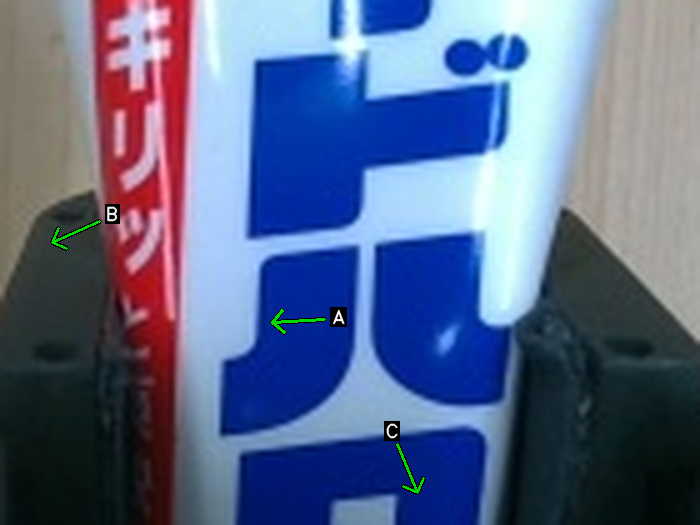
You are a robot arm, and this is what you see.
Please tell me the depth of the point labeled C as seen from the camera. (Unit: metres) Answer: approximately 0.087 m
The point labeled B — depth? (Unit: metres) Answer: approximately 0.096 m
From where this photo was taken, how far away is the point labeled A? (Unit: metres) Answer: approximately 0.082 m
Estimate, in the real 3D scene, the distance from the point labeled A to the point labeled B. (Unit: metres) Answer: approximately 0.026 m
